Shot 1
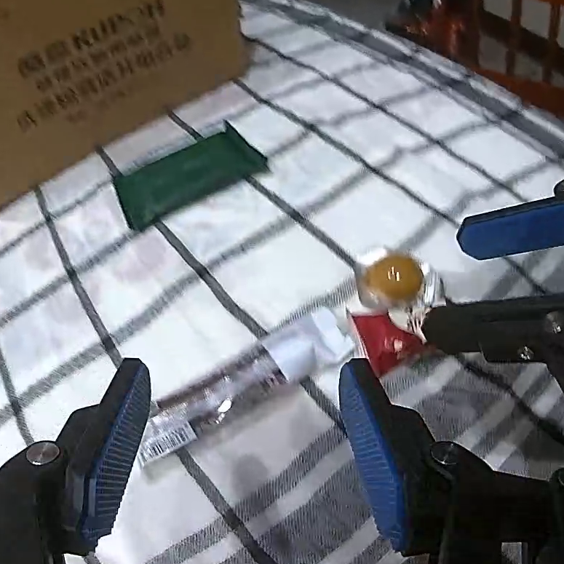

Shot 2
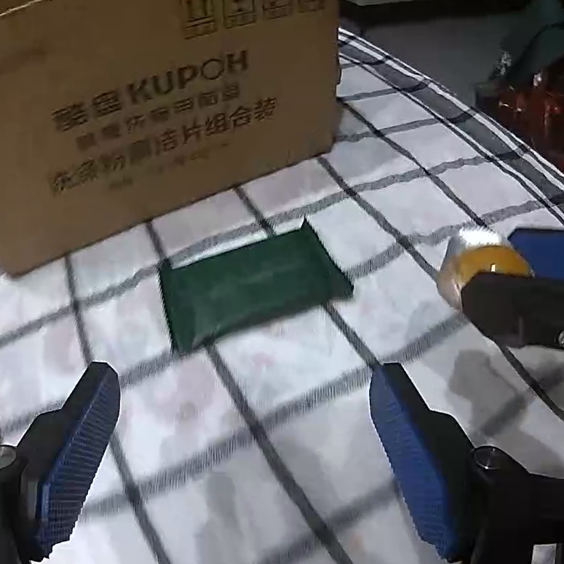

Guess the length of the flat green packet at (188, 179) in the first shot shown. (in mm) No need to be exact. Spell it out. Ninety millimetres
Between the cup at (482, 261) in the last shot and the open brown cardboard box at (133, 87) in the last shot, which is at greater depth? The open brown cardboard box
